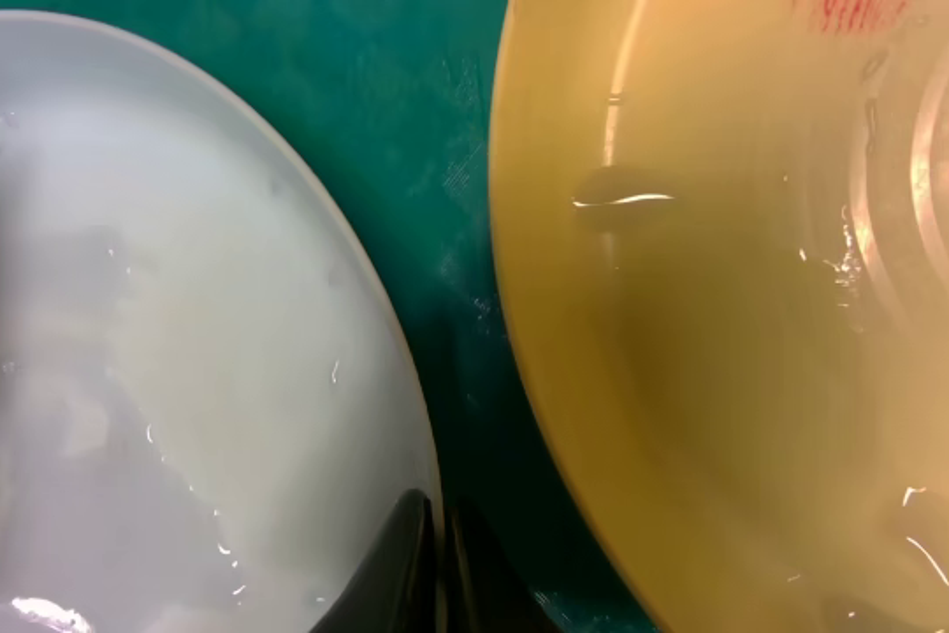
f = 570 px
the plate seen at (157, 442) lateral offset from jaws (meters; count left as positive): 0.06
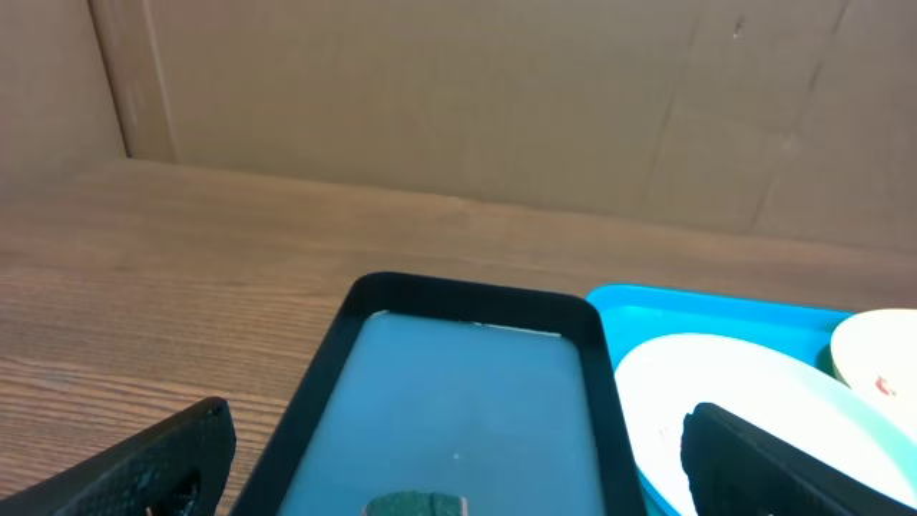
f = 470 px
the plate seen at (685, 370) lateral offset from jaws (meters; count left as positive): -0.17
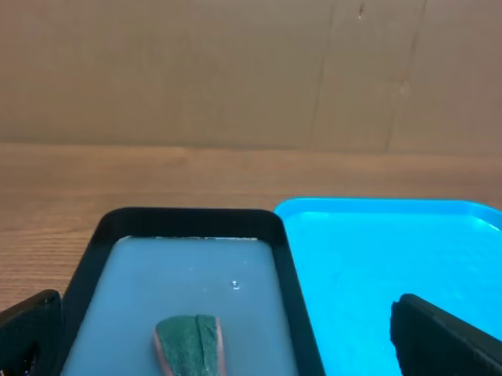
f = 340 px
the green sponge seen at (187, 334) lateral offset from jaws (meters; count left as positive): 0.03
